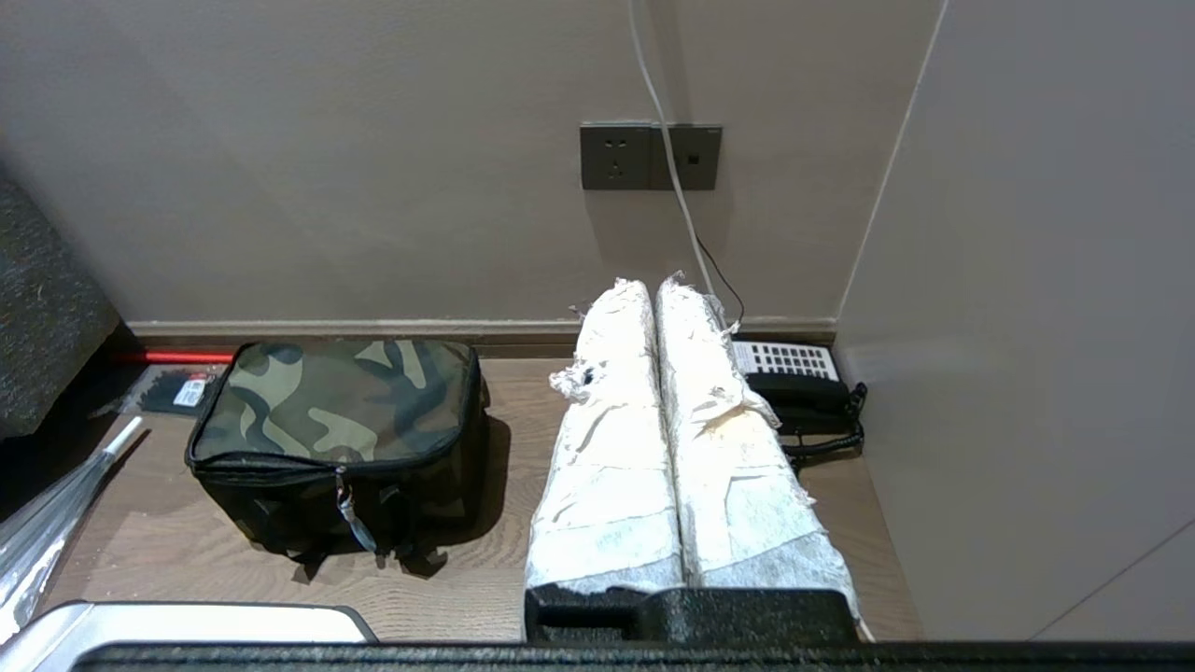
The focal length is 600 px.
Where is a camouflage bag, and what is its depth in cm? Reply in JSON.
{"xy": [337, 400], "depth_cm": 73.2}
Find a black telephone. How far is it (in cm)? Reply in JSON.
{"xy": [794, 378], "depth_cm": 88.9}
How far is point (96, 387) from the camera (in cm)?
97.3
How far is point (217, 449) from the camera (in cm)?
68.1
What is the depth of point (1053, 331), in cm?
49.1
